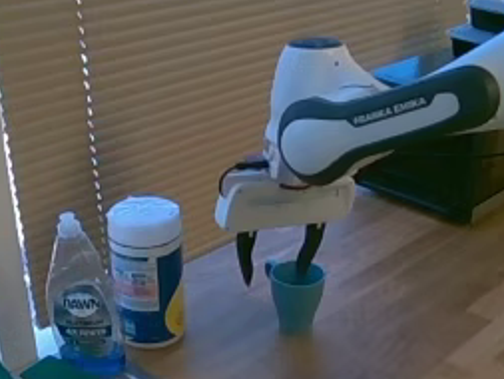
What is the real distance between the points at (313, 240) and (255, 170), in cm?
15.6
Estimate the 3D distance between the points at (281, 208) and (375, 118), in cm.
26.9
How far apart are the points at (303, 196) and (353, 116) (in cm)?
24.9
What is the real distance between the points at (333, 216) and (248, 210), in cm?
13.8
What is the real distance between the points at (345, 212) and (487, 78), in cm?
37.6
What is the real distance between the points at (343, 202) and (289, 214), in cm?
8.3
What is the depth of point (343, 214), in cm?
113.7
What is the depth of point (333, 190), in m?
1.11
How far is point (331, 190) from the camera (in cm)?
110.8
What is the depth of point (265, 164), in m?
1.05
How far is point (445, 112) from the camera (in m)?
0.80
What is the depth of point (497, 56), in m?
0.78
